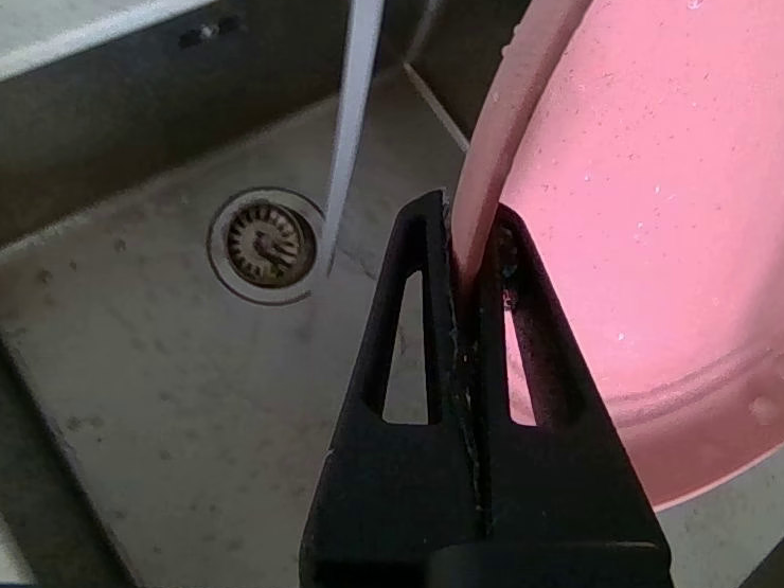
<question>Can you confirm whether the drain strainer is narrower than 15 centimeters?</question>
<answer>Yes.</answer>
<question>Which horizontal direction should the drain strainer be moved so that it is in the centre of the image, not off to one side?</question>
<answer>Right.</answer>
